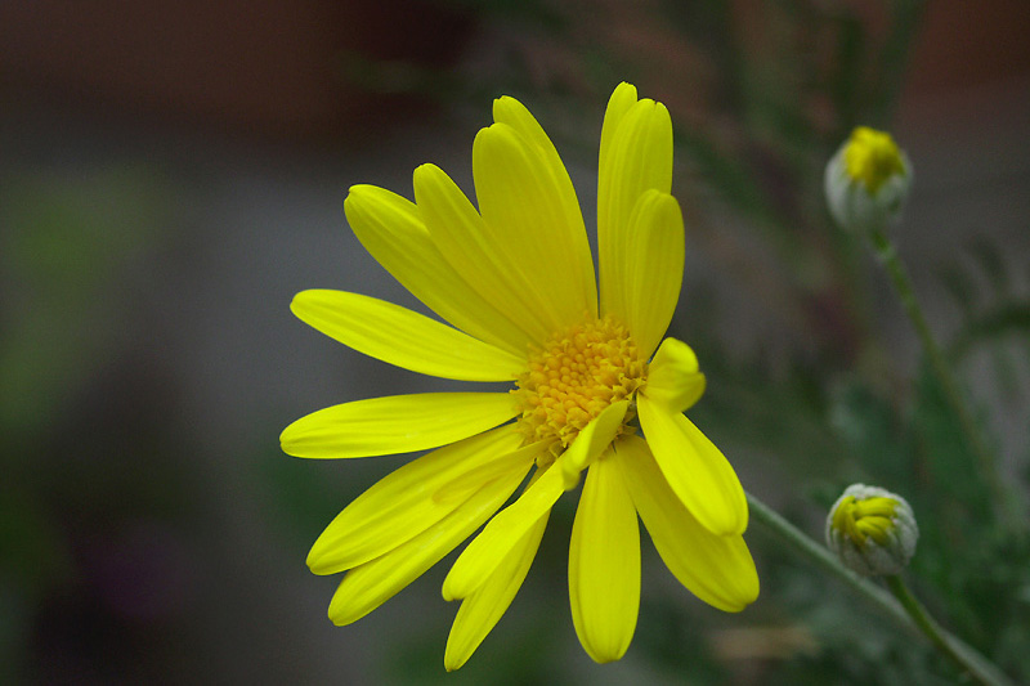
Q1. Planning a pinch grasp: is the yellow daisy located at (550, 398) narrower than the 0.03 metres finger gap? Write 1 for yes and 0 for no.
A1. 0

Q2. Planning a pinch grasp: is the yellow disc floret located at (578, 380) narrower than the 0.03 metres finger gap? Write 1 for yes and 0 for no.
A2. 1

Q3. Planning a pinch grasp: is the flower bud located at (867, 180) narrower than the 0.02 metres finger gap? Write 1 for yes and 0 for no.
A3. 1

